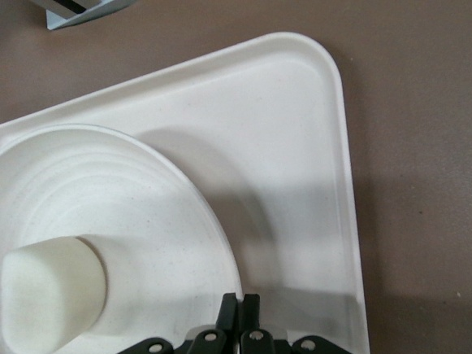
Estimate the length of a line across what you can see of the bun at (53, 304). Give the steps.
Physical size ≈ 5.8 cm
Opposite edges: (53, 238), (53, 351)
Size in pixels = 351 − 238 = 113 px
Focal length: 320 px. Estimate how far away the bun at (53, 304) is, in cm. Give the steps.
Distance from the camera = focal length × physical size ÷ size in pixels = 320 × 5.8 ÷ 113 = 16.4 cm
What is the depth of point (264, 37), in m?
0.160
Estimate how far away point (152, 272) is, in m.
0.176
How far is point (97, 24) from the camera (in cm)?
22.1
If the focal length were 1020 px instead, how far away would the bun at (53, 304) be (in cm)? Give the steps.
Distance from the camera = focal length × physical size ÷ size in pixels = 1020 × 5.8 ÷ 113 = 52.4 cm
